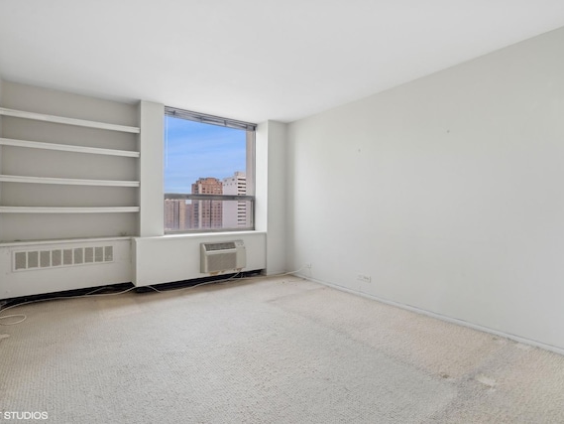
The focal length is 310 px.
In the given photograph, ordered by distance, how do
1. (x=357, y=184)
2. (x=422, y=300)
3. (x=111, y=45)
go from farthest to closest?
(x=357, y=184) > (x=422, y=300) > (x=111, y=45)

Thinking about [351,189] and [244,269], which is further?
[244,269]

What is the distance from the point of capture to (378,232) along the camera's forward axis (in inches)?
143

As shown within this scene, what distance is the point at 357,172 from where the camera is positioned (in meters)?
3.88

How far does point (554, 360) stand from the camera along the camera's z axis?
2.20 m

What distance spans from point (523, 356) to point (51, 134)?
5.08m

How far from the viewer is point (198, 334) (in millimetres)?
2654

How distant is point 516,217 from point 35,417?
3462 millimetres

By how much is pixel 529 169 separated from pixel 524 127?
0.34 m

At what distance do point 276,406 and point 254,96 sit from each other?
3.27 metres

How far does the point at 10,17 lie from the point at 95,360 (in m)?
2.52

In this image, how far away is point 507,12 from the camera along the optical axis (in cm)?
214

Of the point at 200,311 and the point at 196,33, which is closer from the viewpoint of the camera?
the point at 196,33

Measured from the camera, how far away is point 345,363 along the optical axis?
84.6 inches

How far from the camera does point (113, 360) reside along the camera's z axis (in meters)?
2.17

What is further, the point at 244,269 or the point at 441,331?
the point at 244,269

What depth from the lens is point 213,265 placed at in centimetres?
431

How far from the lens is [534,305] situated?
96.1 inches

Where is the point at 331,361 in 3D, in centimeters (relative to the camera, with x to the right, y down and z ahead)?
(35, 106, 217)

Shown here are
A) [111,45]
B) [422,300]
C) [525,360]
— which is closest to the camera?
[525,360]

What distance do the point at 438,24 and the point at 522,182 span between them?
1406 millimetres

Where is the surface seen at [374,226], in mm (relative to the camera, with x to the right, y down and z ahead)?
(1101, 177, 3676)

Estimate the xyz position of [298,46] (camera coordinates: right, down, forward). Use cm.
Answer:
(14, -139, 260)
